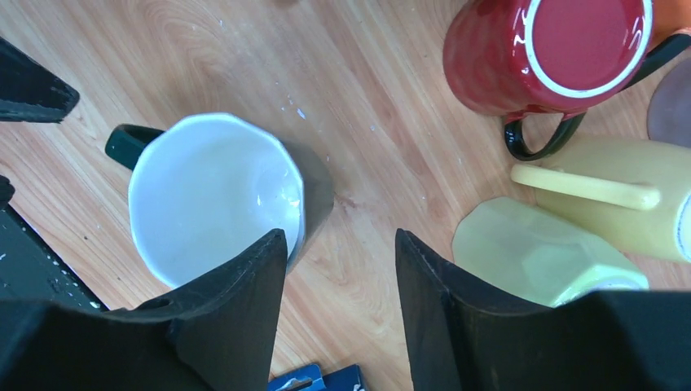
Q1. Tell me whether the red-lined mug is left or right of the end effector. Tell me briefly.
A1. Going by the photo, right.

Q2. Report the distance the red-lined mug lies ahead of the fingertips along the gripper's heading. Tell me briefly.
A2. Roughly 87 millimeters.

